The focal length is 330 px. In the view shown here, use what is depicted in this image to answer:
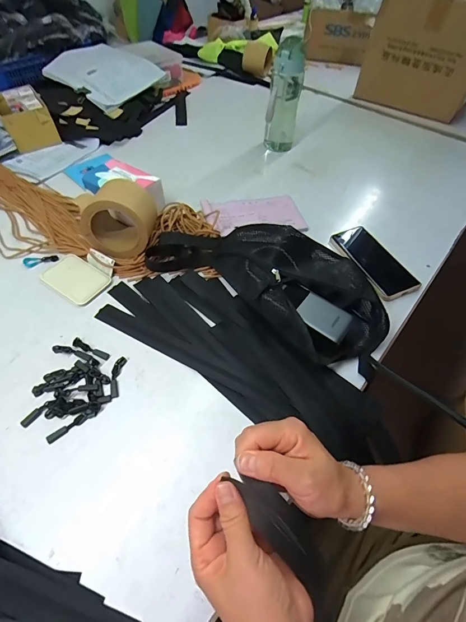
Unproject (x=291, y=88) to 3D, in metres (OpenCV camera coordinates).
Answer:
(0.120, -0.457, 0.673)

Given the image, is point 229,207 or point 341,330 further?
point 229,207

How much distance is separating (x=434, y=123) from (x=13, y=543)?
3.907 ft

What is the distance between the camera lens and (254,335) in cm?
48.2

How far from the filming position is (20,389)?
0.42 metres

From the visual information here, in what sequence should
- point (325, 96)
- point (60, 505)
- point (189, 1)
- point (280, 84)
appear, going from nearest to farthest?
1. point (60, 505)
2. point (280, 84)
3. point (325, 96)
4. point (189, 1)

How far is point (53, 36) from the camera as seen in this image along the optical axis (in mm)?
1473

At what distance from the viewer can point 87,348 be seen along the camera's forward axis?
0.46 meters

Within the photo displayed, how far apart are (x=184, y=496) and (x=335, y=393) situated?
0.735 ft

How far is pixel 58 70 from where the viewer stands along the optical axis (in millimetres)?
845

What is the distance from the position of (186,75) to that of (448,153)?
0.81 meters

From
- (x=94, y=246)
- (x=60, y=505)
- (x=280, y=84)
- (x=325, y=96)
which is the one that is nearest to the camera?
(x=60, y=505)

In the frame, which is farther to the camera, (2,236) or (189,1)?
(189,1)

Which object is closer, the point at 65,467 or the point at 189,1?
the point at 65,467

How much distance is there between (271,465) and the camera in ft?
0.86

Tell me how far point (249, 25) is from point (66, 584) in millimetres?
1617

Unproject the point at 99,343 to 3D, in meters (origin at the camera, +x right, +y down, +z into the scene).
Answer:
(-0.190, 0.046, 0.467)

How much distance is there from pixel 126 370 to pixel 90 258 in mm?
217

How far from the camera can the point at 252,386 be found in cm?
43.3

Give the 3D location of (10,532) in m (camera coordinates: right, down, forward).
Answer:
(-0.225, 0.223, 0.331)

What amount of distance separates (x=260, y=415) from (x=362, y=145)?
41.97 inches

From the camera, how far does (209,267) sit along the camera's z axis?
0.55 meters

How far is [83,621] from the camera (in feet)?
0.96
